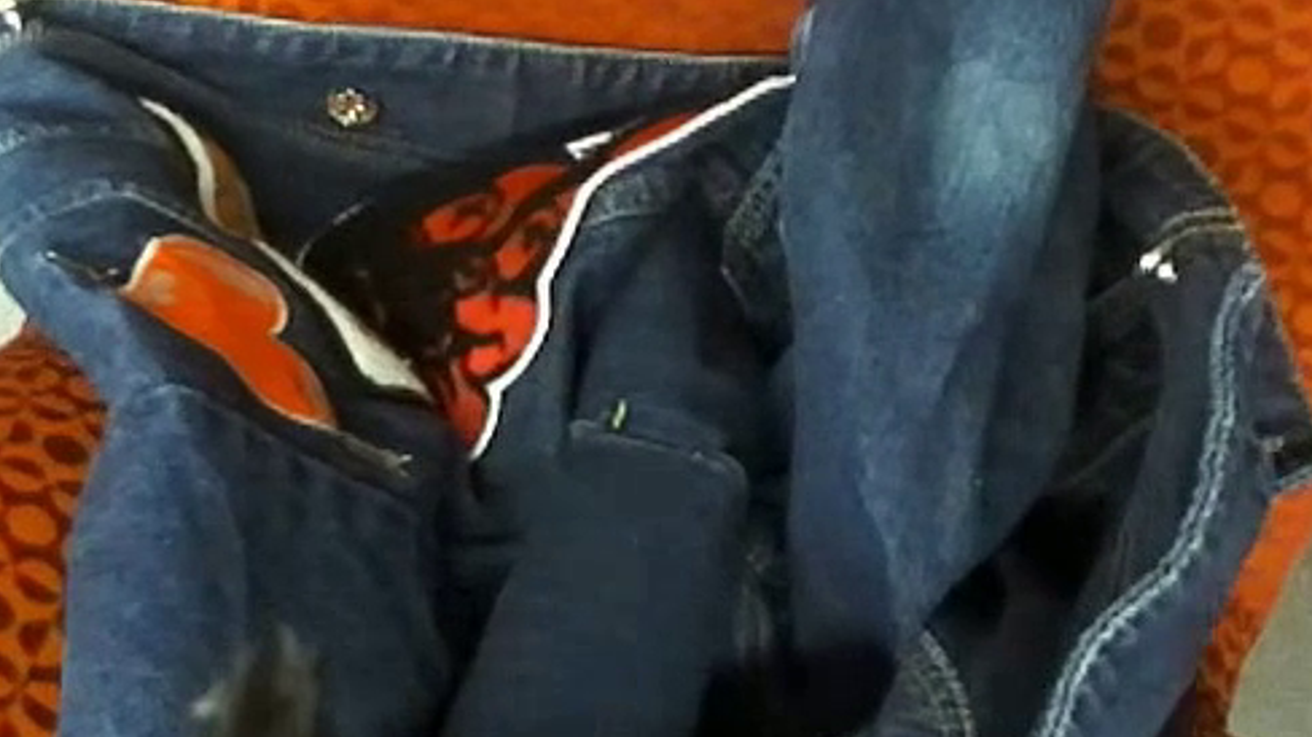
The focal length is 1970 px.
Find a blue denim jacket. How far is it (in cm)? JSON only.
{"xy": [697, 388], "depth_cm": 54.5}
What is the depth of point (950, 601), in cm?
50.5
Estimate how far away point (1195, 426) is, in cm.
48.3
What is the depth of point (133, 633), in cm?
42.6
